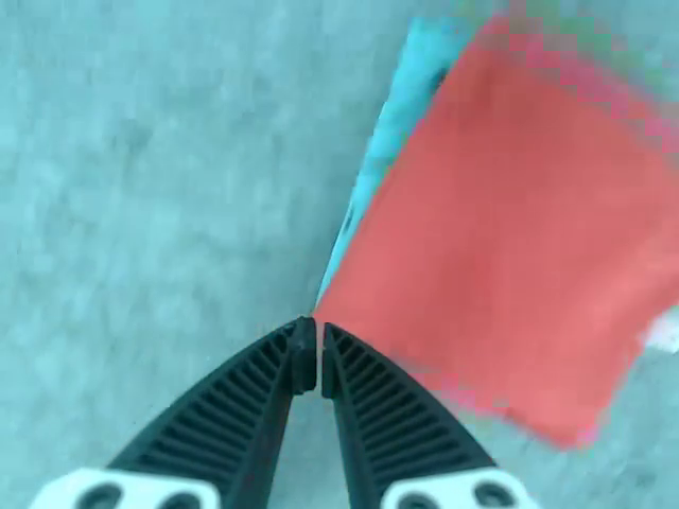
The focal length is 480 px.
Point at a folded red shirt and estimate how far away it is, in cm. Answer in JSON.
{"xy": [508, 245], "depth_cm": 23.1}
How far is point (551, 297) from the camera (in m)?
0.235
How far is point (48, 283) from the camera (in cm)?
24.6
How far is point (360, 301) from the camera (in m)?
0.229
